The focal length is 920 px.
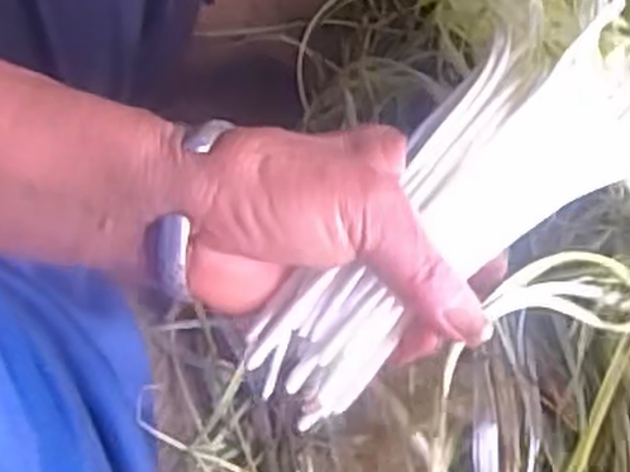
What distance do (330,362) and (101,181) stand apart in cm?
10.0

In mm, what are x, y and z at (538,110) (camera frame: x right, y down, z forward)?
(88, -50, 356)

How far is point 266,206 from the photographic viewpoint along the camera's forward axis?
311 mm

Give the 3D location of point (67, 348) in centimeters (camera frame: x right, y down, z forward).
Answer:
(-10.2, 4.7, 40.9)

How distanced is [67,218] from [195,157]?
49mm

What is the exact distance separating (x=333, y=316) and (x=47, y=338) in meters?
0.124

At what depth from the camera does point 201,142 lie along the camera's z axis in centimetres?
32.2

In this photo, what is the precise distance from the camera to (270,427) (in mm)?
543

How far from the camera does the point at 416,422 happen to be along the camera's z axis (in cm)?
50.8

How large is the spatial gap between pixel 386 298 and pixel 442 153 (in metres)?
0.058

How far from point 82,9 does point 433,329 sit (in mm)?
180

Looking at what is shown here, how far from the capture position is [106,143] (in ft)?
1.054

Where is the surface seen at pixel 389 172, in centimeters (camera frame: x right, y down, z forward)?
(2.7, -2.3, 33.4)

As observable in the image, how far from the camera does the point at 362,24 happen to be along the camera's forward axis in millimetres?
725

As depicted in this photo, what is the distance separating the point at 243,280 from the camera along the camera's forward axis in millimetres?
336

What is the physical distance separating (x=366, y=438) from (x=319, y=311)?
192 mm

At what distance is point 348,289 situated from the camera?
33.8 cm

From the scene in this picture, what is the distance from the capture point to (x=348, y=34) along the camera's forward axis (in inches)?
28.67
